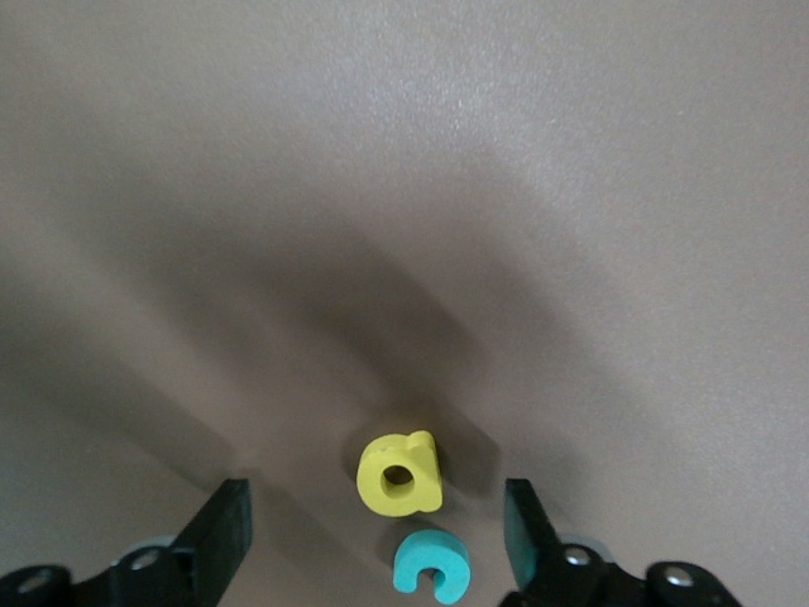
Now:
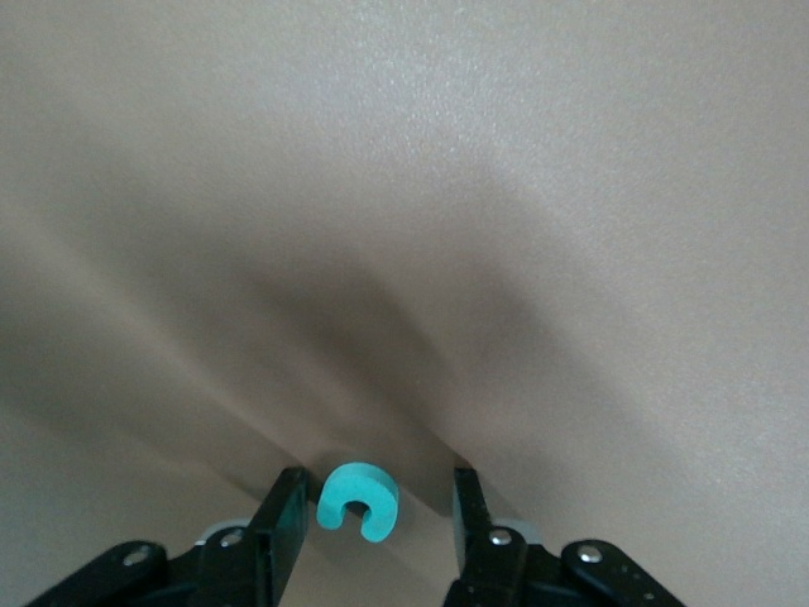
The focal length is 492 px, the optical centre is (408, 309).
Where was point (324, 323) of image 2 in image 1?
[406, 404]
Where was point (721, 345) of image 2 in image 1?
[781, 427]
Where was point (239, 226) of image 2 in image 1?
[330, 316]
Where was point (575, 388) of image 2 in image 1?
[640, 464]
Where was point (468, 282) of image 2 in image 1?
[545, 368]
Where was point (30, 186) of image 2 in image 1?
[131, 276]
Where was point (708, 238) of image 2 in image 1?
[775, 330]
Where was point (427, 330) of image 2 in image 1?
[504, 411]
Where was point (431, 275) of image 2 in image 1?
[511, 361]
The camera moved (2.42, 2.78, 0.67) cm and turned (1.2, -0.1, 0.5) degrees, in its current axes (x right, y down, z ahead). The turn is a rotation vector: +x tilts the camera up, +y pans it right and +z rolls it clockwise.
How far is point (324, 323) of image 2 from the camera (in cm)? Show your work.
Same point in image 1: (406, 404)
Lens distortion: small
Corrected for the turn = (406, 404) rotated by (-1.2, 0.1, -0.5) degrees = (408, 415)
Shift in y = 415 − 323 = 92 px
Pixels from centre = 415 − 309 = 106 px
Depth = (focal length × move down − pixels from centre × move ahead) ÷ shift = (492 × 2.78 − 106 × 0.67) ÷ 92 = (1367.76 − 71.02) ÷ 92 = 1296.74 ÷ 92 = 14.1 cm
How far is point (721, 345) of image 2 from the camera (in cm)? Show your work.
Same point in image 1: (781, 427)
Lens distortion: small
Corrected for the turn = (781, 427) rotated by (-1.2, 0.1, -0.5) degrees = (785, 435)
Shift in y = 435 − 345 = 90 px
Pixels from centre = 435 − 309 = 126 px
Depth = (focal length × move down − pixels from centre × move ahead) ÷ shift = (492 × 2.78 − 126 × 0.67) ÷ 90 = (1367.76 − 84.42) ÷ 90 = 1283.34 ÷ 90 = 14.3 cm
